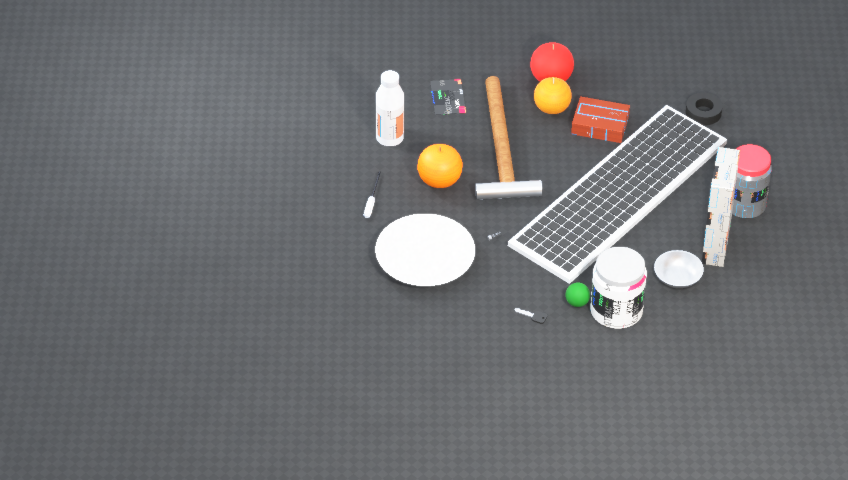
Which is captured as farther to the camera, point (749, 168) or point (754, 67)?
point (754, 67)

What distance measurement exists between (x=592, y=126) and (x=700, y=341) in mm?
491

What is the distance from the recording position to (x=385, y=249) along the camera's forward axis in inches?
180.63

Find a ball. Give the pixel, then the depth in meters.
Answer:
(577, 294), 4.494 meters

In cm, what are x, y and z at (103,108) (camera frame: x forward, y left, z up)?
(483.1, 55.5, 22.8)

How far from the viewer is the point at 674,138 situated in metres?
4.77

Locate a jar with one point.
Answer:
(752, 181)

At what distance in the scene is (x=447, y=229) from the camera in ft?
15.16

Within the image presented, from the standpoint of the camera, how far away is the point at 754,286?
455.8 cm

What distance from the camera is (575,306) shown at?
4.51 metres

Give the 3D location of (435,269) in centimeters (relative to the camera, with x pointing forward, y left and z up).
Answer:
(457.1, -1.9, -4.8)

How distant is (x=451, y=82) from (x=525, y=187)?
30.7 centimetres

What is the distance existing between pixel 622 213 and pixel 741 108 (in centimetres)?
35.2

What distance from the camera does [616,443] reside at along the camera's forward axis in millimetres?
4326

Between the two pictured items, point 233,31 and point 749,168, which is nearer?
point 749,168

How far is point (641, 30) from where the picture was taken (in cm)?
498.6

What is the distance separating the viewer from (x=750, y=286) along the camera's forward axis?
455.8 cm

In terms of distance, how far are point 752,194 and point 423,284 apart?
57.1cm
